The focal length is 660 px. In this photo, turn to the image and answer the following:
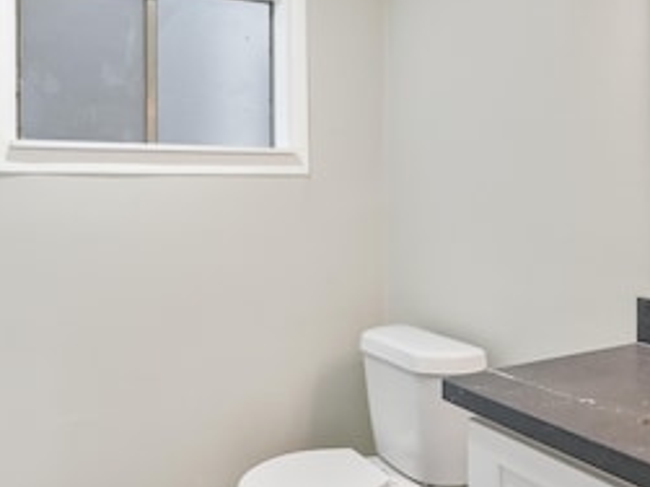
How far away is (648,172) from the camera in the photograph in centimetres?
156

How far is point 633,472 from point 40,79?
1.95m

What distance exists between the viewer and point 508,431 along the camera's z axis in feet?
3.85

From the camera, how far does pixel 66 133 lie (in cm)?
213

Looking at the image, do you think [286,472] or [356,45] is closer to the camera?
[286,472]

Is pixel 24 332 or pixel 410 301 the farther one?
pixel 410 301

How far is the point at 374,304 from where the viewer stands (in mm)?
2557

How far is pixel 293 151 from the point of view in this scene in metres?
2.34

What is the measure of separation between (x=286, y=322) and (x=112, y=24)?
3.89 ft

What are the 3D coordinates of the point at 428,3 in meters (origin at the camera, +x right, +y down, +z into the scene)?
(0.36, -0.84, 2.25)

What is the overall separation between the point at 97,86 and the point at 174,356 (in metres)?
0.93

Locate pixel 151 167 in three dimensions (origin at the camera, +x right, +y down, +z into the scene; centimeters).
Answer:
(-56, -25, 213)

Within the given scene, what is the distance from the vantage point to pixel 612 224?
165cm

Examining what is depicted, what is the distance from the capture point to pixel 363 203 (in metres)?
2.51

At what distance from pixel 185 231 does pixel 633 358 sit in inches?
54.3

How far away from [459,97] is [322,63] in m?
0.55

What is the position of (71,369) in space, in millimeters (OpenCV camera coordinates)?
(-778, 376, 2057)

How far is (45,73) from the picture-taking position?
2.09 meters

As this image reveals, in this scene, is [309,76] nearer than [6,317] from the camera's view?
No

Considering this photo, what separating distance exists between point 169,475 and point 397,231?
3.79ft

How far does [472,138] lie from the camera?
2.08 metres
